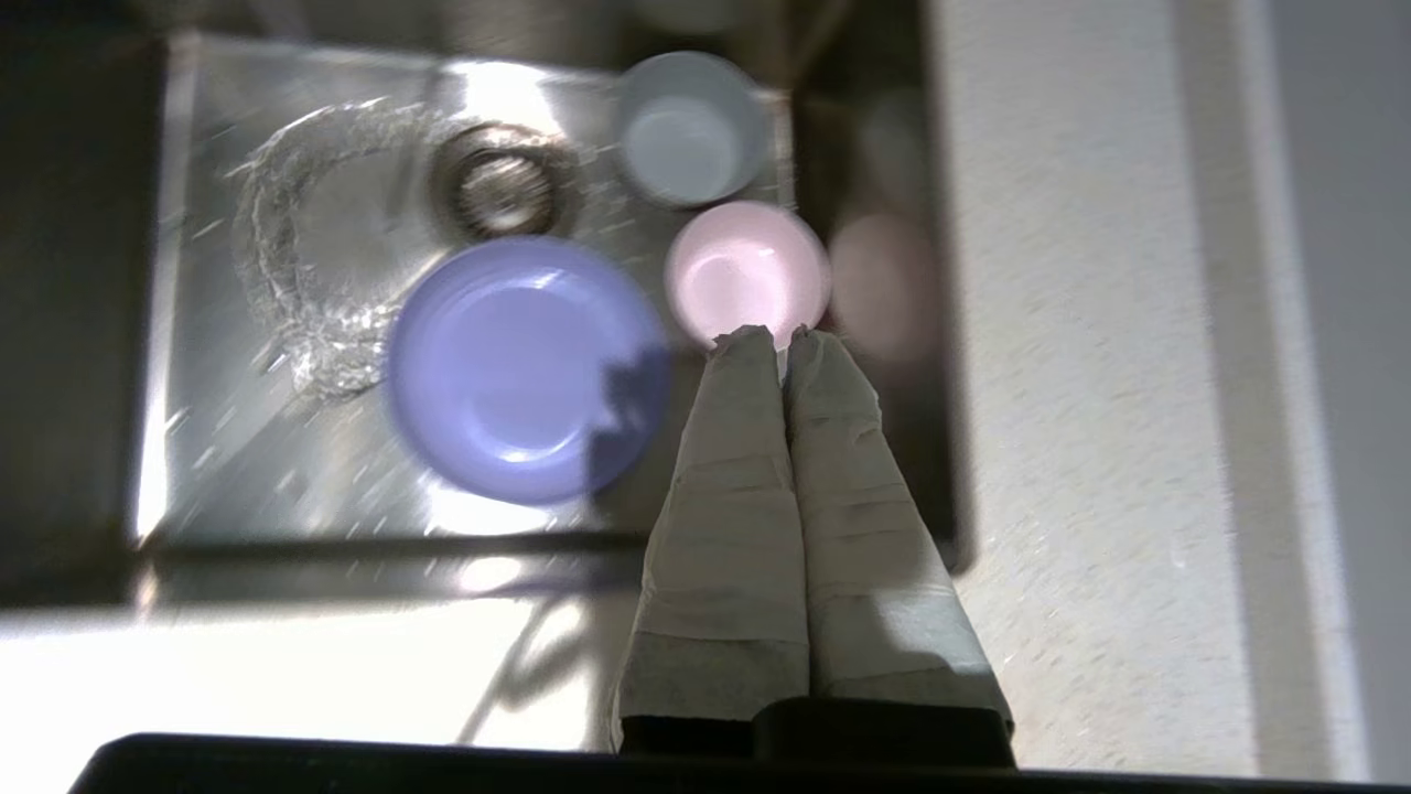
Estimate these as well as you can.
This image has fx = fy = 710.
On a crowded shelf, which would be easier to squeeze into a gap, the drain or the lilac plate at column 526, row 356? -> the drain
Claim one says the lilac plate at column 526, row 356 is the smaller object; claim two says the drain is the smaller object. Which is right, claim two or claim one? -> claim two
